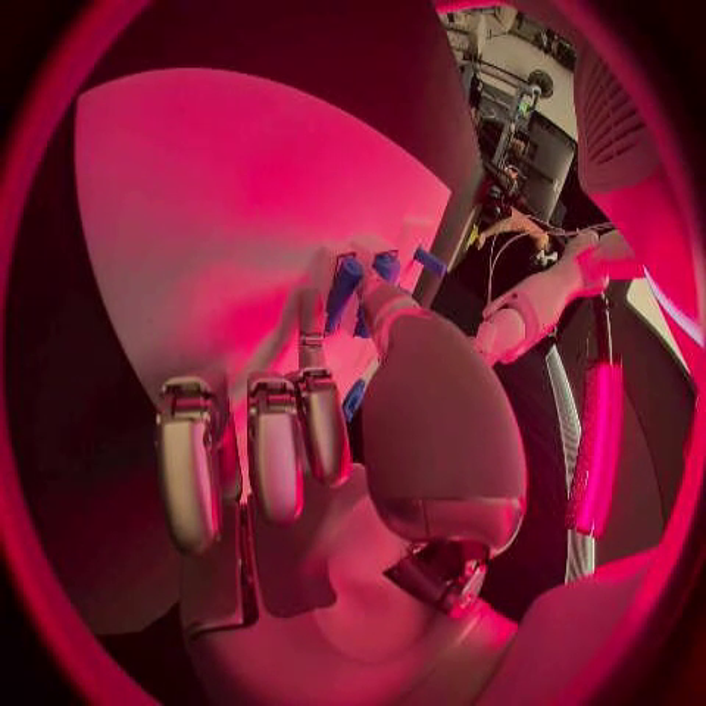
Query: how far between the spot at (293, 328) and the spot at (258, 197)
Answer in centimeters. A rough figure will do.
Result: 8 centimeters
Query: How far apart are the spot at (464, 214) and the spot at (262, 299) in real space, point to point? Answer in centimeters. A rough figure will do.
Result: 55 centimeters
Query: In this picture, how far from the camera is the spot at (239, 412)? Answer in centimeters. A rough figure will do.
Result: 13 centimeters
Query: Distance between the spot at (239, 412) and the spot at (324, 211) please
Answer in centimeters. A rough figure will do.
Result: 12 centimeters
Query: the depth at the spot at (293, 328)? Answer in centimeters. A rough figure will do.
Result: 13 centimeters
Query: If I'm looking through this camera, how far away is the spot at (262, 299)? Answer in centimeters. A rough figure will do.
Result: 10 centimeters
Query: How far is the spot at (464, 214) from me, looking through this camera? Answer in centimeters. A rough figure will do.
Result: 43 centimeters
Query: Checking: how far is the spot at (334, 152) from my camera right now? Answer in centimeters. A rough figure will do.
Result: 9 centimeters
